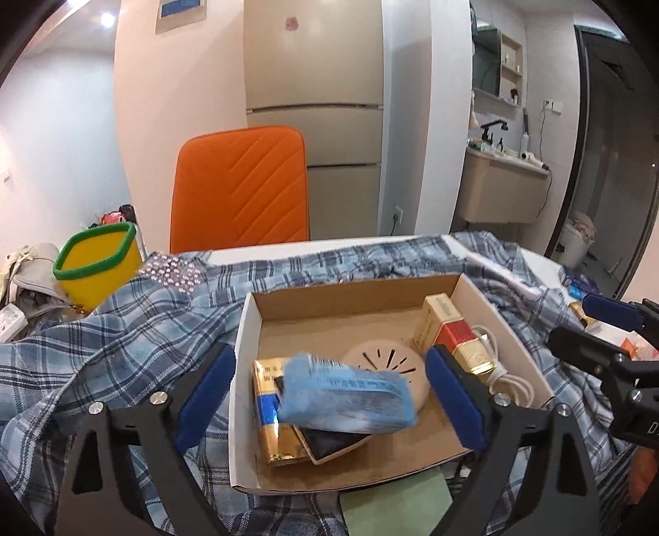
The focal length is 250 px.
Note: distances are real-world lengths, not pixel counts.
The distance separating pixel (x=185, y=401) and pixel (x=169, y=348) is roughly seven inches.
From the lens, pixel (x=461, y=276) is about eleven inches away.
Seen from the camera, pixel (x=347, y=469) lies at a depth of five inches.
